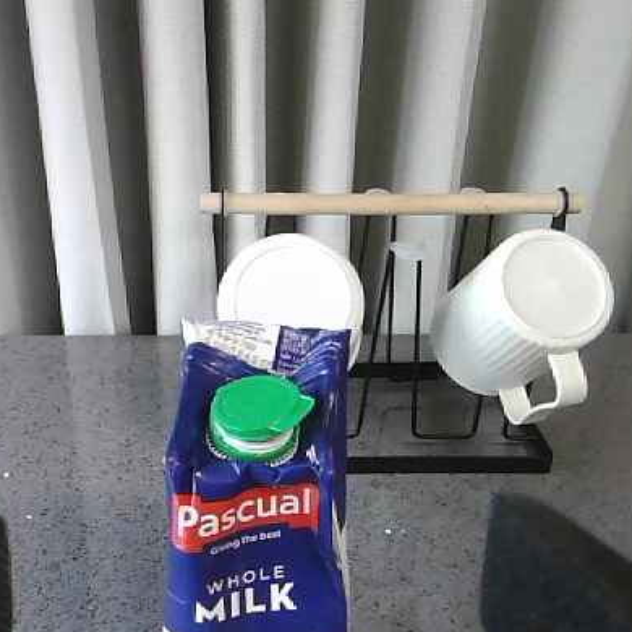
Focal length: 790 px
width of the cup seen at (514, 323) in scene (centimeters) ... 11.3
